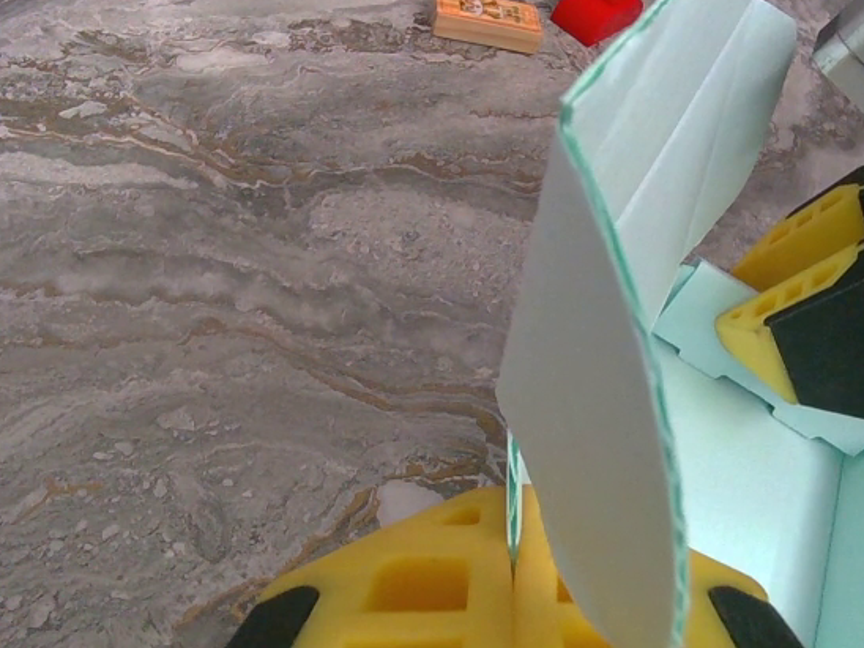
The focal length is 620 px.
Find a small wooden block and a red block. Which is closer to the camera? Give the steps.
Small wooden block: pixel (470, 16), depth ≈ 33.6 cm
Red block: pixel (596, 8), depth ≈ 37.3 cm
Comparison: 33.6 < 37.3
Closer to the camera: small wooden block
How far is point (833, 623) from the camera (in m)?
0.20
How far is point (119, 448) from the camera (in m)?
0.18
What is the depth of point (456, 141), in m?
0.30
